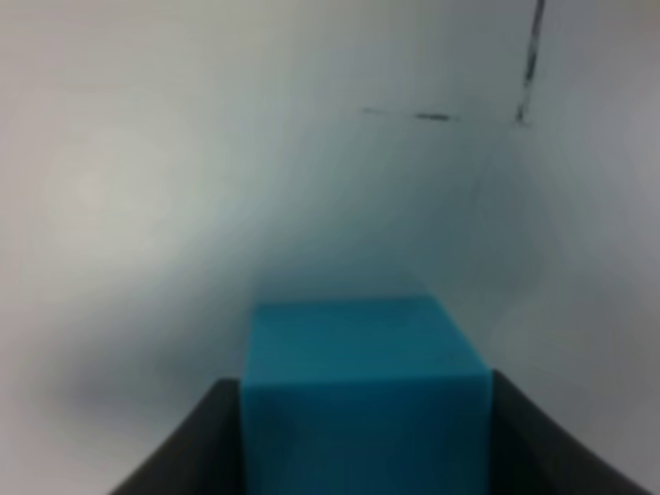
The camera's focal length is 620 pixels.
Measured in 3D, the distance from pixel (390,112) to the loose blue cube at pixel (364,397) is 6 centimetres.
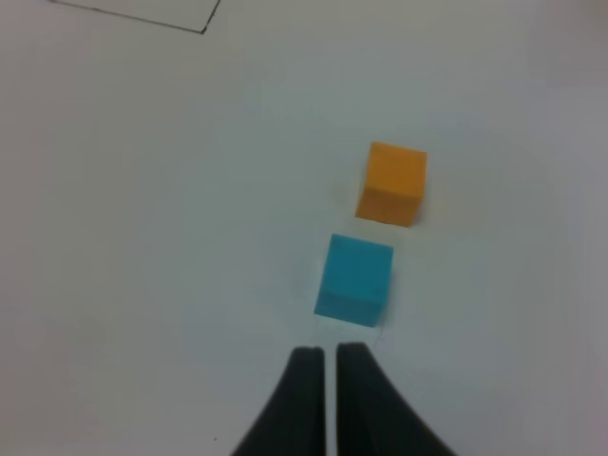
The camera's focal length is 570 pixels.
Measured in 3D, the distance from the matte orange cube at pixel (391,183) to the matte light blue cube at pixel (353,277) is 8 centimetres.
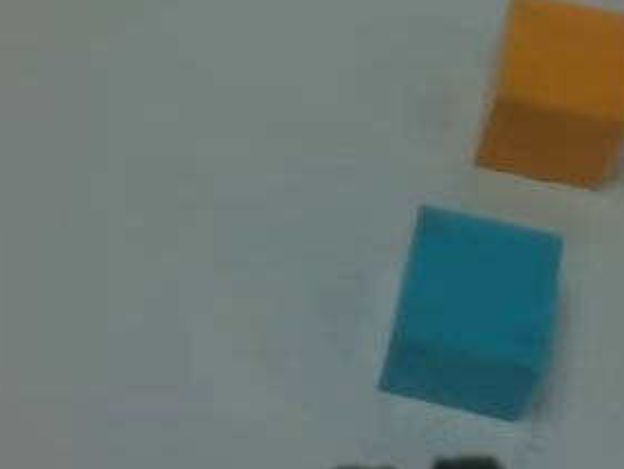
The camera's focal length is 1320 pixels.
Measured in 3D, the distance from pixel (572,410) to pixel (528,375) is 3 centimetres.
